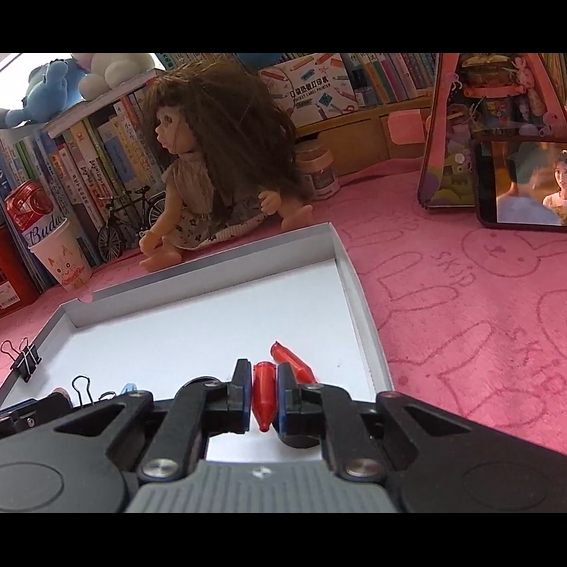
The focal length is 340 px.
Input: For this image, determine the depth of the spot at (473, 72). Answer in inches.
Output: 9.2 in or so.
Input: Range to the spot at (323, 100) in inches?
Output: Depth: 16.9 in.
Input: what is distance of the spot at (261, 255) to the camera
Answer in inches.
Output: Around 11.9 in.
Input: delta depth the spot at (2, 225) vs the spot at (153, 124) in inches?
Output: by 2.8 in
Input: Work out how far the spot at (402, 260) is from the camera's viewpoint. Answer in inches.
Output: Roughly 10.7 in from the viewpoint.
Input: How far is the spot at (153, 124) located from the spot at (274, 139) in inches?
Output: Approximately 6.3 in.
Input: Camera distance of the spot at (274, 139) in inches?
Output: Approximately 13.9 in.
